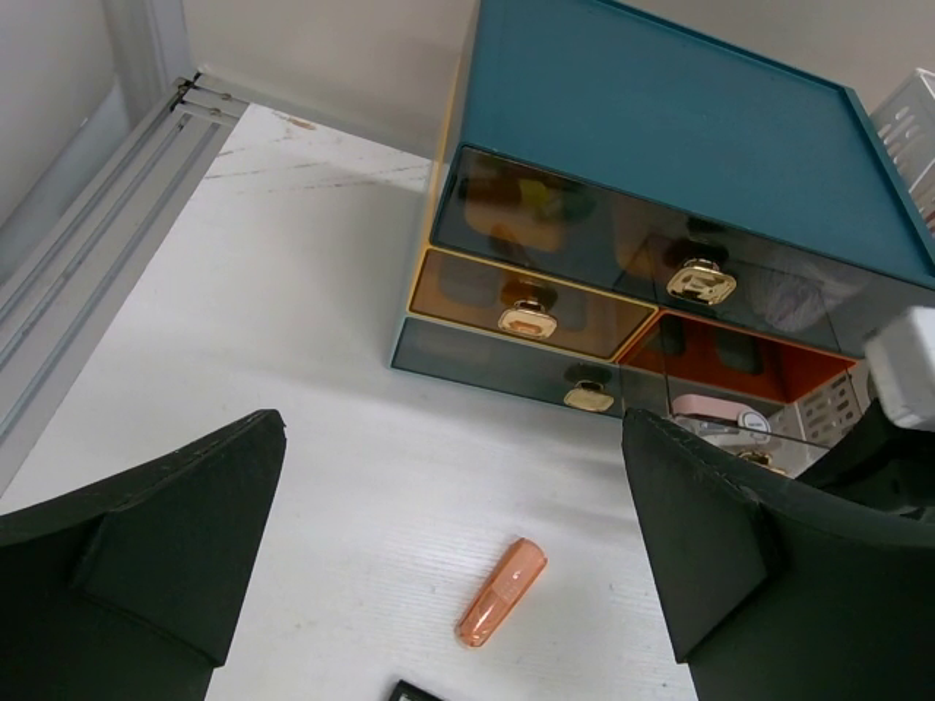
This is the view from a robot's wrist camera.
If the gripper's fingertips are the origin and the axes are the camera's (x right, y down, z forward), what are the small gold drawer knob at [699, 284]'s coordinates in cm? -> (14.4, -6.2, 19.7)
